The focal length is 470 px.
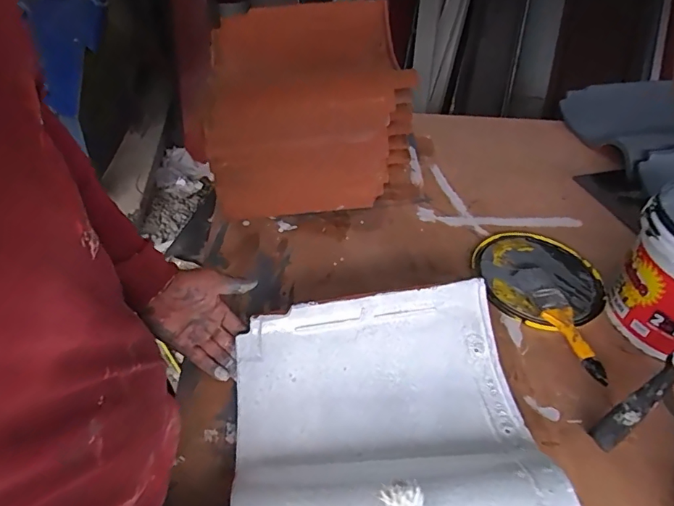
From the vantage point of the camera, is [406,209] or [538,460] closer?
[538,460]

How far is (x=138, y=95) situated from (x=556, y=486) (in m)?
2.27

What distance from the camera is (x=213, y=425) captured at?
54.0 centimetres

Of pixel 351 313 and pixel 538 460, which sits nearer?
pixel 538 460

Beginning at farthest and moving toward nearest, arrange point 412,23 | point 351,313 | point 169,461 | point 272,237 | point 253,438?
point 412,23
point 272,237
point 351,313
point 253,438
point 169,461

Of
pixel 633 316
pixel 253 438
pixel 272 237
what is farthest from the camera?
pixel 272 237

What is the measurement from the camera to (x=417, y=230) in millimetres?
807

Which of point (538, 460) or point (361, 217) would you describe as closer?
point (538, 460)

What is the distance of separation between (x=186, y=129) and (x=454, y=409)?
2007mm

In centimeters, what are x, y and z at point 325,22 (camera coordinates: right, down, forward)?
(-2.0, -41.1, 84.0)

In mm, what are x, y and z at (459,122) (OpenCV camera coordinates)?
(274, -292, 1061)

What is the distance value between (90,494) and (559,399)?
0.52m

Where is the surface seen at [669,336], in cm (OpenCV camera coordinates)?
(43.3, 10.9, 61.5)

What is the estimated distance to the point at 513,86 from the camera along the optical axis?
1.97 m

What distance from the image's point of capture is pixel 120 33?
2.08 m

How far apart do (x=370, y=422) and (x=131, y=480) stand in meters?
0.26

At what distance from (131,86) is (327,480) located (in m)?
2.17

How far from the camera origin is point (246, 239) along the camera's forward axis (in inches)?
30.13

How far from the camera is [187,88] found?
2158 millimetres

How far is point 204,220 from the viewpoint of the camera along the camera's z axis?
2.06 m

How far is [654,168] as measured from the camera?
0.92m

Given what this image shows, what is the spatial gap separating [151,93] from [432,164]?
1715 millimetres

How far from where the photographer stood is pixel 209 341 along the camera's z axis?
1.917ft
